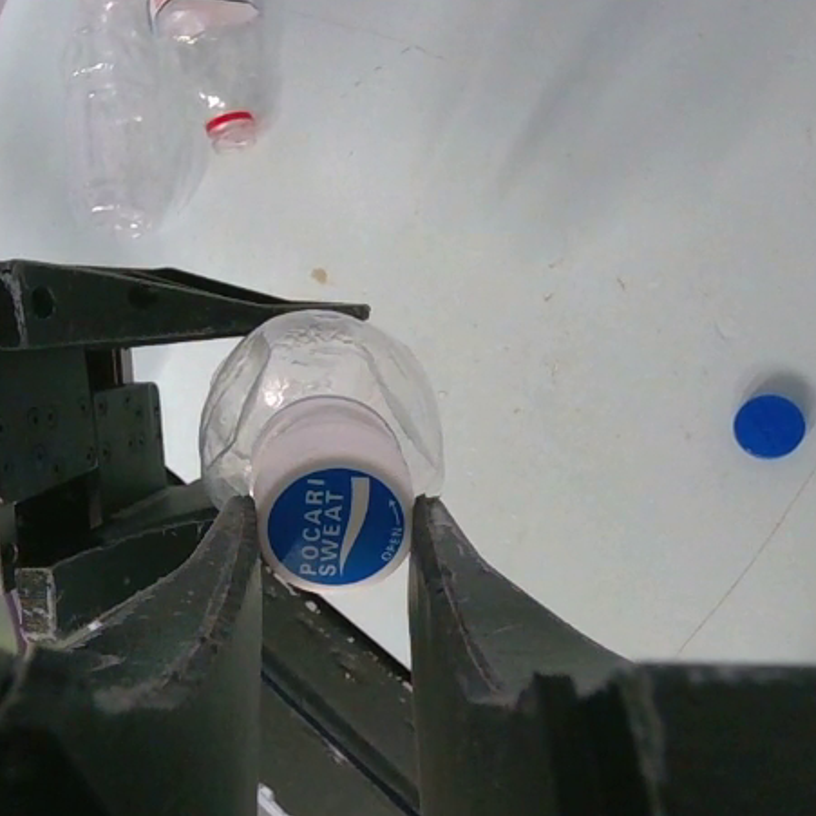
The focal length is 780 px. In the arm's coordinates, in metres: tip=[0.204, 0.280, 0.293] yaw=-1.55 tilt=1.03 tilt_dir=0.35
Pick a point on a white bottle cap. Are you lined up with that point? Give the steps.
White bottle cap: pixel (333, 494)
Going straight down, the gripper lands at: (616, 485)
Error right in the picture ~ 0.008 m (measured in the arm's xy plane; from this camera angle, the point appears left of the landing spot)
Error up in the picture ~ 0.005 m
Picture right, in the arm's axes = (cos(yaw), sin(yaw)) = (cos(-1.55), sin(-1.55)) = (0.021, -1.000)
Picture up, in the arm's axes = (-sin(yaw), cos(yaw)) = (1.000, 0.021)
Move = error right * picture right + error up * picture up = 0.008 * (0.021, -1.000) + 0.005 * (1.000, 0.021) = (0.005, -0.008) m
New position = tip + move = (0.204, 0.280) + (0.005, -0.008) = (0.209, 0.272) m
Distance to move = sqrt(0.005**2 + (-0.008)**2) = 0.009 m
Lined up (within 0.02 m)? 0.009 < 0.02, so yes
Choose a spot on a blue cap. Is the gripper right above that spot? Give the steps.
Blue cap: pixel (769, 420)
Going straight down, the gripper lands at: (616, 485)
Error right in the picture ~ 0.071 m
Error up in the picture ~ 0.031 m
Picture right, in the arm's axes = (cos(yaw), sin(yaw)) = (cos(-1.55), sin(-1.55)) = (0.021, -1.000)
Picture up, in the arm's axes = (-sin(yaw), cos(yaw)) = (1.000, 0.021)
Move = error right * picture right + error up * picture up = 0.071 * (0.021, -1.000) + 0.031 * (1.000, 0.021) = (0.032, -0.070) m
New position = tip + move = (0.204, 0.280) + (0.032, -0.070) = (0.236, 0.210) m
Distance to move = sqrt(0.032**2 + (-0.070)**2) = 0.077 m
Lined up (within 0.02 m)? 0.077 >= 0.02, so no
